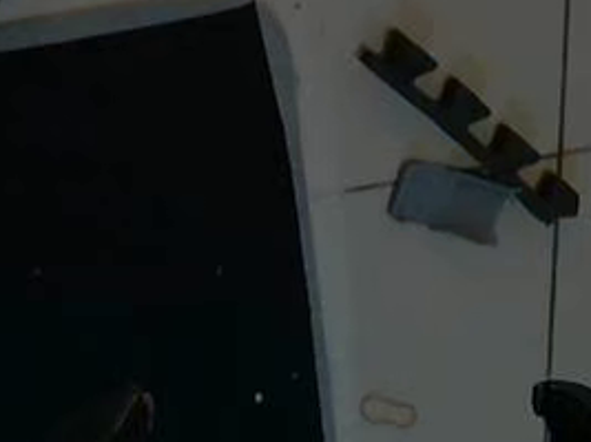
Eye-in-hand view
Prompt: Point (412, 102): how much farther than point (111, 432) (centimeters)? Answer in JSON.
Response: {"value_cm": 53.2}

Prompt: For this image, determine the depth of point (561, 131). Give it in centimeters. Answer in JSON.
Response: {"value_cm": 66.5}

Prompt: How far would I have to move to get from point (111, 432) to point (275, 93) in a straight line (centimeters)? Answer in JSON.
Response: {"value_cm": 52.8}

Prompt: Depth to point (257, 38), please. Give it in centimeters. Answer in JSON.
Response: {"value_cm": 59.2}

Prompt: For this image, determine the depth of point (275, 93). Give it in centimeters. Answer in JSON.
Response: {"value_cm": 61.0}

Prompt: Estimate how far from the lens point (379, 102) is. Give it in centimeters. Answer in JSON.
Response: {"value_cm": 62.7}

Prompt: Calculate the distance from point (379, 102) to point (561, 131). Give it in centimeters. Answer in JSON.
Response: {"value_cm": 14.2}

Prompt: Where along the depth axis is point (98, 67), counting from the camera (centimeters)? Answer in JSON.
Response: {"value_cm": 58.0}

